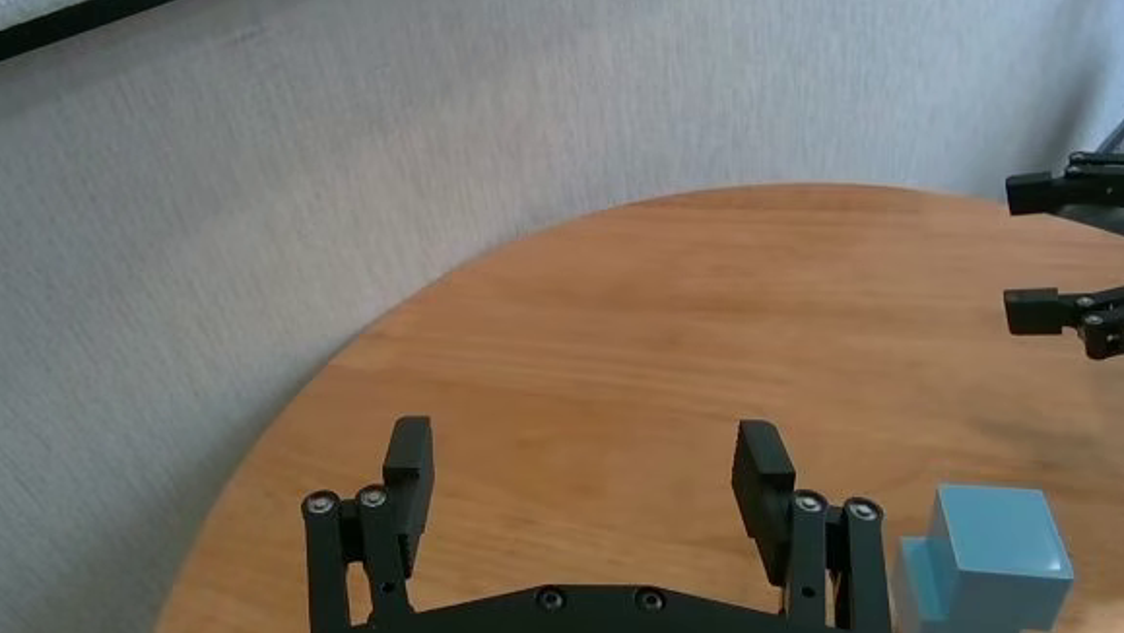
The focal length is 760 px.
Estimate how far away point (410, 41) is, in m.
0.465
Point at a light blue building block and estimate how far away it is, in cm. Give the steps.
Location: (1000, 562)
Opposite edges: (995, 624), (1005, 489)
Span in pixels = √((1005 − 995)² + (624 − 489)²) = 135 px
True span ≈ 4.1 cm
Distance = focal length × true span ÷ span in pixels = 760 × 4.1 ÷ 135 = 23.1 cm
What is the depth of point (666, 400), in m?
0.412
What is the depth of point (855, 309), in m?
0.441
